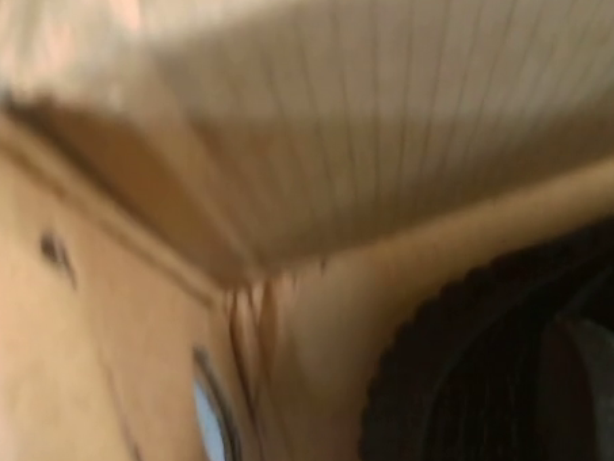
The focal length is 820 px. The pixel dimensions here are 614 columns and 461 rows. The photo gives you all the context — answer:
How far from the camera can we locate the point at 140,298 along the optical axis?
5.23 inches

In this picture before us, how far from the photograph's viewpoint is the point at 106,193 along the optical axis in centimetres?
12.0

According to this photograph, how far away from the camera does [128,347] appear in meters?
0.116

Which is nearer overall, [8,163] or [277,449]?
[8,163]

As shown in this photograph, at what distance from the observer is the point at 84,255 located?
10.8cm

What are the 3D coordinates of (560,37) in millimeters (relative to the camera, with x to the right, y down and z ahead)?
(35, -27, 114)

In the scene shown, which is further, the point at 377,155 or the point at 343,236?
the point at 343,236

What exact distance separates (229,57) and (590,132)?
9.6 centimetres

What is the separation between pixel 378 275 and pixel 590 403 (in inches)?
4.40

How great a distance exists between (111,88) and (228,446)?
0.103m

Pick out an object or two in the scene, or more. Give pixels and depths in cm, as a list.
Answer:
- shoe [460,404]: 17.8 cm

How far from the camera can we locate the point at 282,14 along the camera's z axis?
8.9 cm

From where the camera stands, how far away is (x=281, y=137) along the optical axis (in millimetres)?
119

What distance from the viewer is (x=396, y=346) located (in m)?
0.194

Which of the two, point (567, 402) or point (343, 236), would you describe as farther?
point (343, 236)

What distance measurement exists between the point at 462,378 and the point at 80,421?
4.34 inches

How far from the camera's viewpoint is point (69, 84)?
8.9cm

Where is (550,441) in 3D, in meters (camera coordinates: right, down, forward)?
(0.032, 0.028, 0.109)
